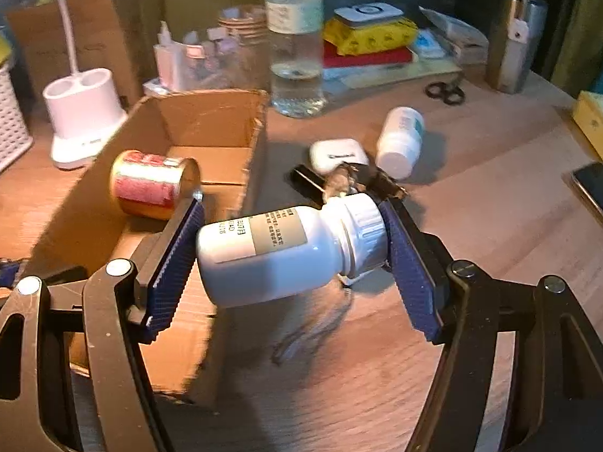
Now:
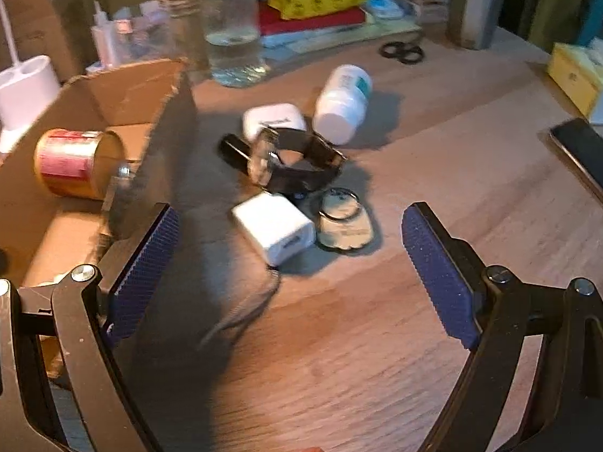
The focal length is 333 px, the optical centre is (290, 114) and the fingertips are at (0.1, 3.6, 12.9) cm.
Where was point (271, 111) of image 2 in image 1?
[336, 145]
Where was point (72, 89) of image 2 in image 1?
[144, 108]
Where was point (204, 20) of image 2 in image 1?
[271, 52]
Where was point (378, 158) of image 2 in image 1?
[429, 193]
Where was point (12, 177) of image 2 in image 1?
[85, 195]
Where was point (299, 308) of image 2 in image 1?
[370, 320]
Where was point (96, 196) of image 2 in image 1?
[168, 217]
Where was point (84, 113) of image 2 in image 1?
[154, 133]
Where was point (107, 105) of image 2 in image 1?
[175, 126]
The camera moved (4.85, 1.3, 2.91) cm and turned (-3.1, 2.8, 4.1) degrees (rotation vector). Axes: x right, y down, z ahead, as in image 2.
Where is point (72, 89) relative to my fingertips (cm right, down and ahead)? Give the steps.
Match in image 1: (144, 108)
Lens distortion: too large to triangulate
Estimated depth ≈ 27.5 cm
Right of the camera ≈ -21.3 cm
Down from the camera ≈ -2.5 cm
Offset = (right, down, depth) - fingertips = (-21.3, -2.5, 27.5) - (0.1, 3.6, 12.9) = (-21.4, -6.1, 14.6) cm
Between the fingers? no
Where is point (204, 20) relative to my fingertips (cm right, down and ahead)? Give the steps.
Match in image 1: (271, 52)
Lens distortion: too large to triangulate
Estimated depth ≈ 33.9 cm
Right of the camera ≈ -9.2 cm
Down from the camera ≈ -10.1 cm
Offset = (right, down, depth) - fingertips = (-9.2, -10.1, 33.9) - (0.1, 3.6, 12.9) = (-9.3, -13.7, 21.0) cm
Between the fingers? no
